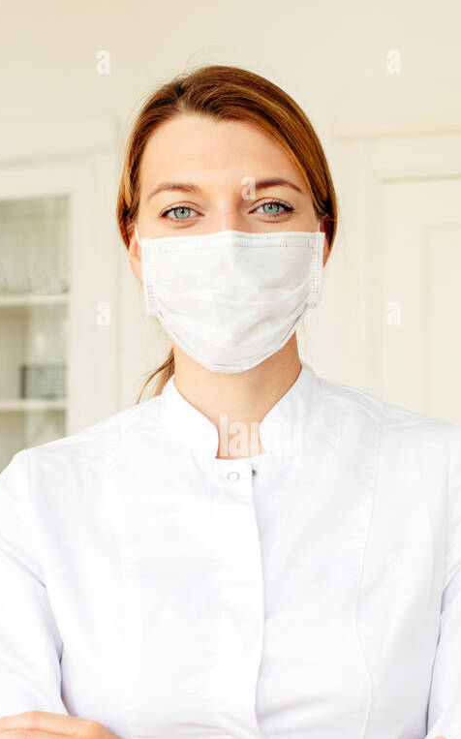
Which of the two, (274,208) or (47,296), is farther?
(47,296)

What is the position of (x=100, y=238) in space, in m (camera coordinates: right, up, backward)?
(-0.36, 0.36, -3.18)

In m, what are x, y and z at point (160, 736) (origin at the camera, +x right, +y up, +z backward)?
(-0.07, -0.35, -1.06)

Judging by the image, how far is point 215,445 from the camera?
3.82 ft

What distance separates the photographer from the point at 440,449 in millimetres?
1132

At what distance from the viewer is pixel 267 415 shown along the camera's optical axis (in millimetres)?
1187

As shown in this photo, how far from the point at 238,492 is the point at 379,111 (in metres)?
2.02

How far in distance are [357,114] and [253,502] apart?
203 centimetres

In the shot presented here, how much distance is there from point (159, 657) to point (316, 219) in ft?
1.60

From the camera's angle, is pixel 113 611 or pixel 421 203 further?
pixel 421 203

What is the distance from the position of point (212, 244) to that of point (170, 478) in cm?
24

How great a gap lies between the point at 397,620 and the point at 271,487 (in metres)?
0.19

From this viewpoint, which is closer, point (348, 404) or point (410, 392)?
point (348, 404)

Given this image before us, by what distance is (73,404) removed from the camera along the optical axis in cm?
319

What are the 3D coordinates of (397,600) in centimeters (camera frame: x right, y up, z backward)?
(16, -22, -107)

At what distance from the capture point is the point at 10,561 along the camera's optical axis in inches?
43.8

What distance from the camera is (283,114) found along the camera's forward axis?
116cm

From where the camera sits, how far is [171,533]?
113cm

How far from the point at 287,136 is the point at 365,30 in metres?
2.00

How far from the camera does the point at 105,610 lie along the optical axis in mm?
1086

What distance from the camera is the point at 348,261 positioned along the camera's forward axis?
300 centimetres
